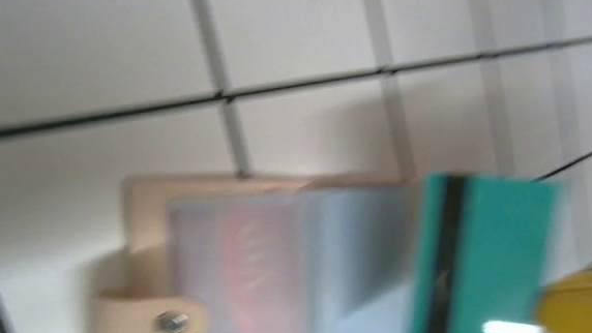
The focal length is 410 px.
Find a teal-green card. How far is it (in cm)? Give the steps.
Pixel: (485, 224)
Edge pixels: (417, 263), (543, 276)
Apparent span = √((543 − 417)² + (276 − 263)²) = 127 px
True span ≈ 5.1 cm
Distance from the camera = focal length × true span ÷ apparent span = 410 × 5.1 ÷ 127 = 16.5 cm
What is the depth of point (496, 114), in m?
0.288
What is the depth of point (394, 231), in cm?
22.4
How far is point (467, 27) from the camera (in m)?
0.269
